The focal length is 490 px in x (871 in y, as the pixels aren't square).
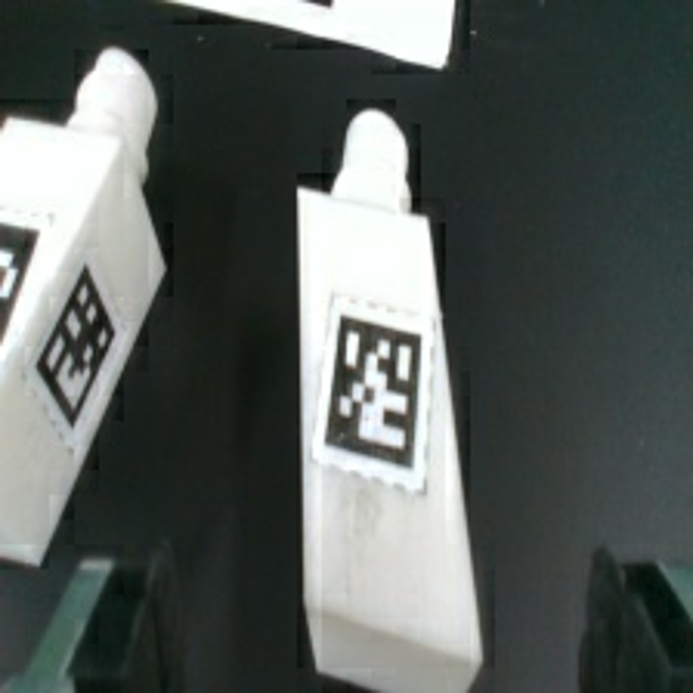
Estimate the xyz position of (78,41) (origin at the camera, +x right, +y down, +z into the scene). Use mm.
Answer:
(-113, -70, 203)

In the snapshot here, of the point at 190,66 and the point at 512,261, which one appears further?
the point at 190,66

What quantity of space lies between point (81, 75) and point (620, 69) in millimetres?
214

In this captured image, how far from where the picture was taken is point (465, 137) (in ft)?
0.60

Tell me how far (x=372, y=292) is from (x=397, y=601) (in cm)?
4.3

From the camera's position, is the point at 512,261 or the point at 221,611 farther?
the point at 512,261

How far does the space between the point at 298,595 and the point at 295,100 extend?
10.9 centimetres

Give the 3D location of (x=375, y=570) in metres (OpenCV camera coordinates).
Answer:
(0.005, 0.026, 0.100)

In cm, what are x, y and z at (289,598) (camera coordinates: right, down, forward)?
(-1.7, 3.9, 13.2)

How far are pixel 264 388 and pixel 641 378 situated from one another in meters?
0.12

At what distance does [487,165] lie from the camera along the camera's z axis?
0.18m

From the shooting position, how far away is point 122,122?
0.15 m

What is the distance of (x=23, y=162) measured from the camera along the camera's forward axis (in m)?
0.13

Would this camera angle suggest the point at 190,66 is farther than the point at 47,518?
Yes

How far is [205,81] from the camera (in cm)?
19.4

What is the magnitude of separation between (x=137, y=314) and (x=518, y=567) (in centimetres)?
12.2

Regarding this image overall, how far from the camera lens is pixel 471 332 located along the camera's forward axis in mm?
157

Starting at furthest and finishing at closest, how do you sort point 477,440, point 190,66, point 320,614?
point 190,66 > point 477,440 > point 320,614

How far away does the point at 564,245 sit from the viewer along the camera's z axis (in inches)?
6.59

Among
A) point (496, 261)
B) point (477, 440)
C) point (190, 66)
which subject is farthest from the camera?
point (190, 66)

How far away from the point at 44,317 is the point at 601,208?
174 mm

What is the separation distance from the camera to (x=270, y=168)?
0.18m

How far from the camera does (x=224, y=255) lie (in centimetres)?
16.8
